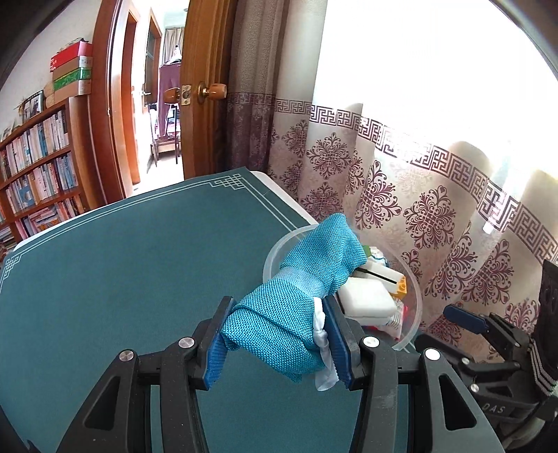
The spot at (196, 302) sits ten inches from the camera.
The depth of the spot at (427, 247) is fifteen inches.
From the viewpoint of this photo, the spot at (139, 285) is ten inches away.
